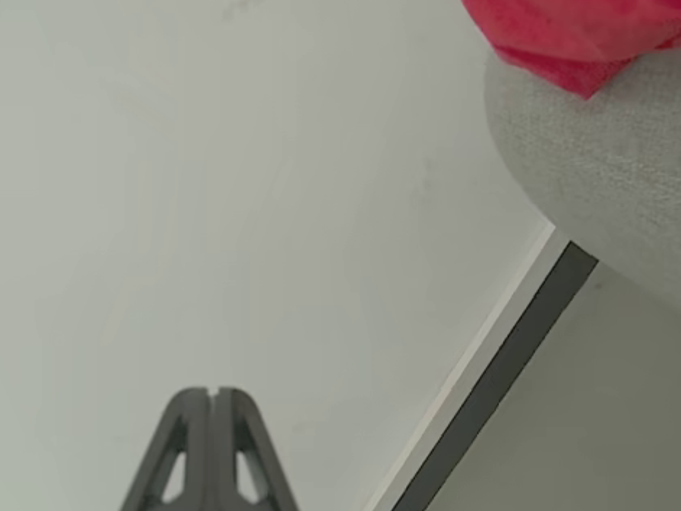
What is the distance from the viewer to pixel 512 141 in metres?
0.408

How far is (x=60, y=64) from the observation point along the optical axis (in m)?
0.577

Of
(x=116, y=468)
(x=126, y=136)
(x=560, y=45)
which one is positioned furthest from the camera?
(x=116, y=468)

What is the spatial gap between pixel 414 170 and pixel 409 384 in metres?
0.230

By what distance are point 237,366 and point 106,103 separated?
0.924 feet

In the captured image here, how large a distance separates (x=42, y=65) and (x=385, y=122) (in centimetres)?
29.7

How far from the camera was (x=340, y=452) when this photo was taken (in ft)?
2.551

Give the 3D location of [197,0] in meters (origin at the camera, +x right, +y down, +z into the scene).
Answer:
(-0.118, -0.203, 0.592)

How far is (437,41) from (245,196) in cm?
20.8

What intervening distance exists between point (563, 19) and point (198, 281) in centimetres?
46.6

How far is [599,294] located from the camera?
0.759 metres

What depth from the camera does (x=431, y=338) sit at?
0.756 meters

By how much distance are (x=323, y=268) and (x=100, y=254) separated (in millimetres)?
213

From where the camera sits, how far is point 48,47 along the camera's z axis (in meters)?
0.570

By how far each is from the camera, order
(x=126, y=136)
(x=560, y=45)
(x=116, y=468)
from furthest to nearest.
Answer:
1. (x=116, y=468)
2. (x=126, y=136)
3. (x=560, y=45)

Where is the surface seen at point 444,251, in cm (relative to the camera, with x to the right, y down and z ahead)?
(9.7, -0.2, 72.5)

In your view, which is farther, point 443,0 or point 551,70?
point 443,0

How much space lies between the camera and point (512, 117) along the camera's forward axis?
399 millimetres

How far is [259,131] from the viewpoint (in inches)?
25.12

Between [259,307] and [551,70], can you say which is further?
[259,307]

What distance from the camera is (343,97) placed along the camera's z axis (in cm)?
64.9

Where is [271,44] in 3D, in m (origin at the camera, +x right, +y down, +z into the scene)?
(-0.062, -0.174, 0.617)

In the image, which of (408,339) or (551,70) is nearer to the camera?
(551,70)
